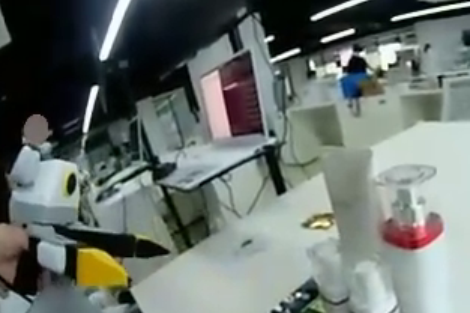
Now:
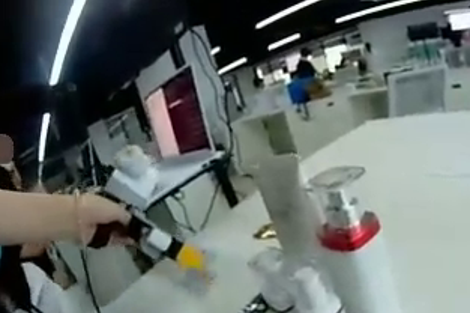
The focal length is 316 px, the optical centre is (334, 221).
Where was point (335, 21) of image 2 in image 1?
[391, 20]
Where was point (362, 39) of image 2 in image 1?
[417, 40]
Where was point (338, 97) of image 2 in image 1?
[390, 95]
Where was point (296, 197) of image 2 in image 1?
[363, 190]
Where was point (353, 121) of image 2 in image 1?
[403, 121]
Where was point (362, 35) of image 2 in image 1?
[417, 35]
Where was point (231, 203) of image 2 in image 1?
[279, 191]
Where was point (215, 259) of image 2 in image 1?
[262, 244]
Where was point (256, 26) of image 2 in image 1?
[311, 18]
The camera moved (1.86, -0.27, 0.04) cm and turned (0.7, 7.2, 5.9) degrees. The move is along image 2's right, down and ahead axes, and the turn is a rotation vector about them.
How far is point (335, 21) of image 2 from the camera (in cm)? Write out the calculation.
Same point in image 1: (391, 20)
Lens distortion: too large to triangulate
Depth ≈ 492.3 cm
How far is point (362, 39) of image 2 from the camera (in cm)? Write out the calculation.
Same point in image 1: (417, 40)
Lens distortion: too large to triangulate
Depth ≈ 504.6 cm
